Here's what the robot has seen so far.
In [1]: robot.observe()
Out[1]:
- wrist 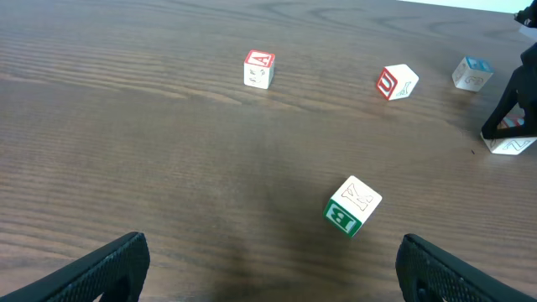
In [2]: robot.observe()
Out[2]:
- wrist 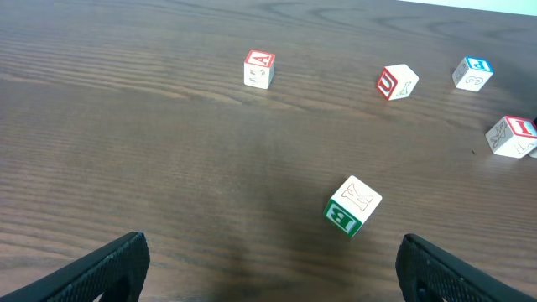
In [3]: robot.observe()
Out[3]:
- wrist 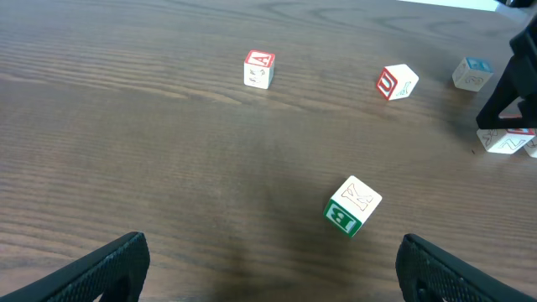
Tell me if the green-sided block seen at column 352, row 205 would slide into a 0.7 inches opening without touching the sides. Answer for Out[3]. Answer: No
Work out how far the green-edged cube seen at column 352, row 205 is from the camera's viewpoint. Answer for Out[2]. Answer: Somewhere near 8.0 inches.
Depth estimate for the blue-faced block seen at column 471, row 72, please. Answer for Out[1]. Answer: It's 13.4 inches away.
